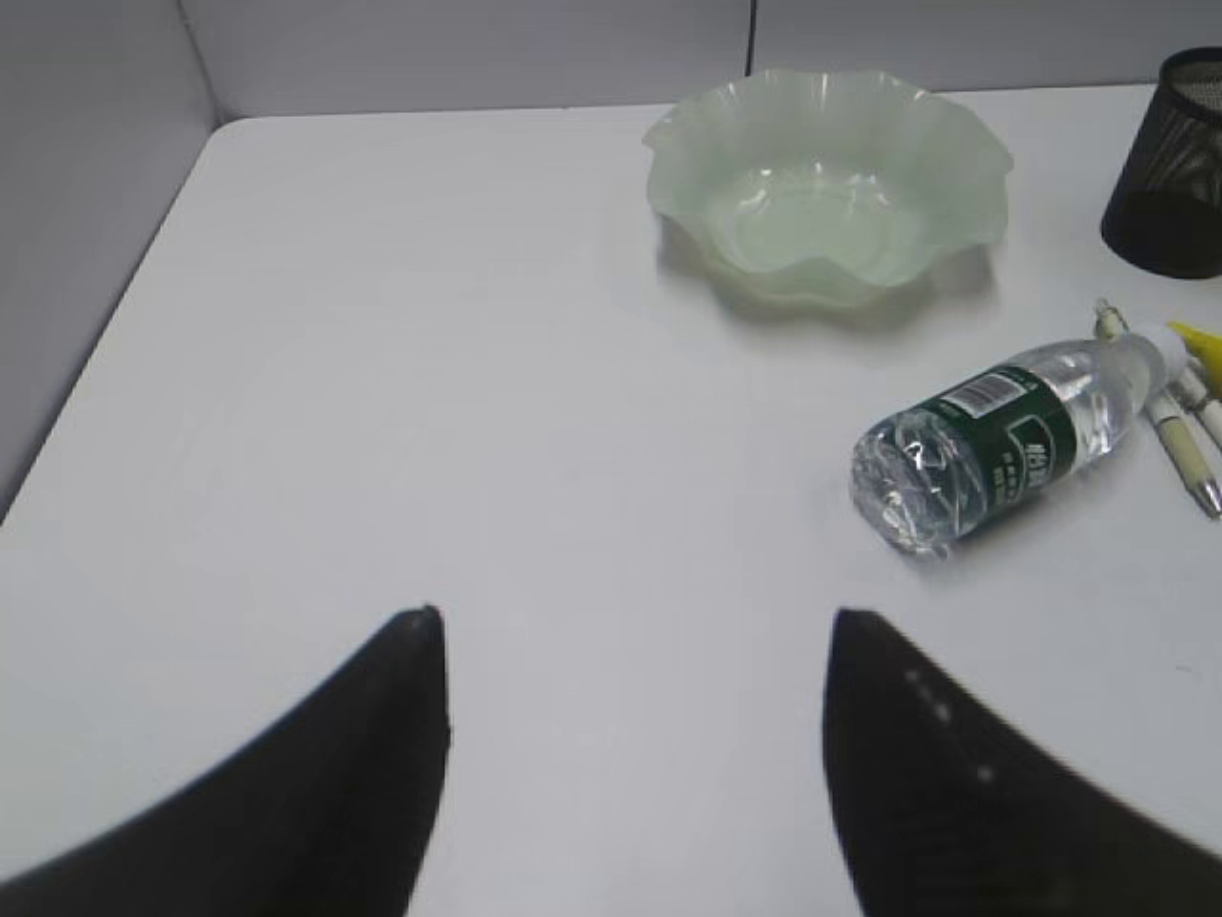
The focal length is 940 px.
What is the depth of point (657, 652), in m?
0.393
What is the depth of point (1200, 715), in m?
0.369
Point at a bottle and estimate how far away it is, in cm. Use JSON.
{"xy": [993, 442], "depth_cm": 39.4}
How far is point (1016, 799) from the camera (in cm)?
7.6
